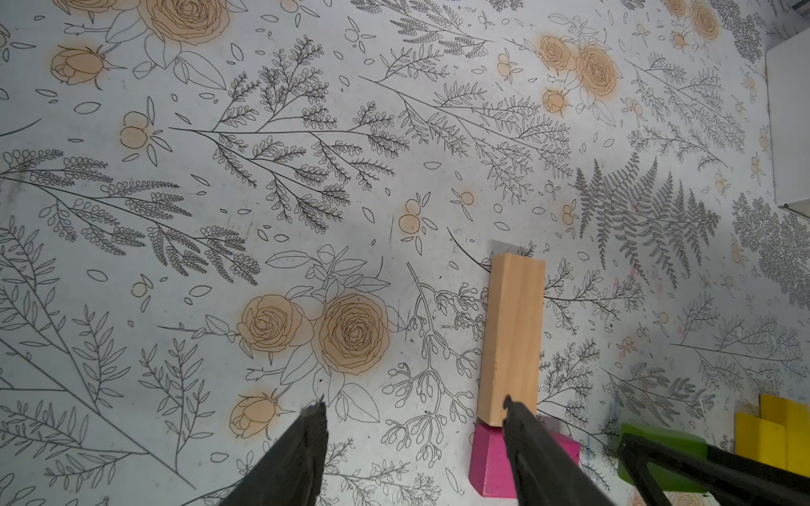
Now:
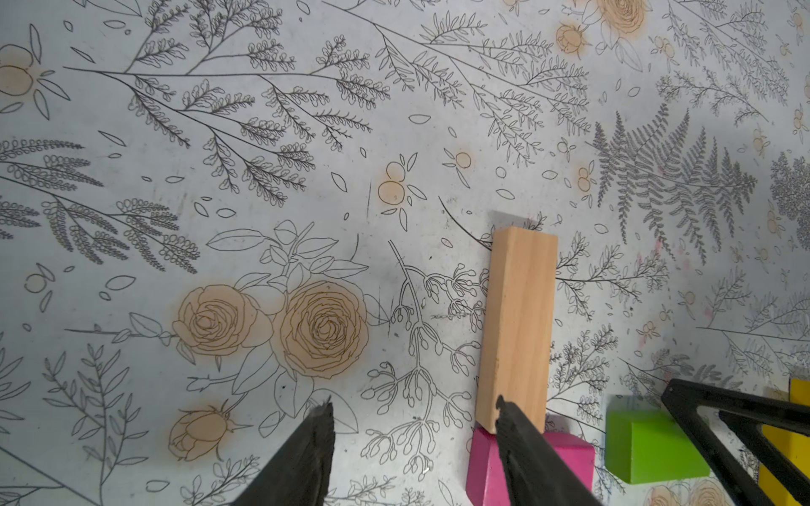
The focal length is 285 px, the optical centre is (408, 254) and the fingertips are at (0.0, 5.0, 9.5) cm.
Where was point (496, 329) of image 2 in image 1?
[494, 338]
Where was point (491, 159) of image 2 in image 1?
[490, 197]
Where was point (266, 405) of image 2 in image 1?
[306, 395]
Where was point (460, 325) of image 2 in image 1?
[464, 334]
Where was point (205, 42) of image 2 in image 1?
[271, 108]
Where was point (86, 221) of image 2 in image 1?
[178, 242]
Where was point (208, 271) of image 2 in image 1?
[265, 284]
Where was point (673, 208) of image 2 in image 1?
[646, 239]
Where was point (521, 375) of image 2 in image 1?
[515, 379]
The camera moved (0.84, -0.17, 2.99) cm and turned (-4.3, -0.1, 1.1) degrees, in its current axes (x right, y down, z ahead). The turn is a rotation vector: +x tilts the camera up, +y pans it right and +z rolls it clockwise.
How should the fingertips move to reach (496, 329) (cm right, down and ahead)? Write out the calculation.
Match in image 1: (494, 338)
Lens distortion: small, but non-square pixels can throw off triangulation
Depth by eye ≈ 13.1 cm
Right of the camera ≈ 4.0 cm
Down from the camera ≈ 3.3 cm
From the fingertips = (right, down, depth) − fingertips = (4.0, 3.3, 13.1) − (0.0, 5.0, 9.5) = (4.0, -1.7, 3.6) cm
Between the fingers? no
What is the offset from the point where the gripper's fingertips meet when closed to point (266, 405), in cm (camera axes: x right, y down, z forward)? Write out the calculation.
Match in image 1: (306, 395)
Lens distortion: small
Without the rotation = (306, 395) rotated by (4.3, 0.1, -1.1) degrees = (312, 371)
Shift in x = 312 − 266 = 46 px
Pixels from centre = 312 − 408 = -96 px
Depth = (focal length × move right − pixels from centre × move ahead) ÷ shift = (285 × 0.84 − (-96) × 2.99) ÷ 46 = (239.4 − (-287.04)) ÷ 46 = 526.44 ÷ 46 = 11.4 cm
Right of the camera ≈ -5.7 cm
Down from the camera ≈ 5.7 cm
From the fingertips = (right, down, depth) − fingertips = (-5.7, 5.7, 11.4) − (0.0, 5.0, 9.5) = (-5.7, 0.7, 1.9) cm
Between the fingers? no
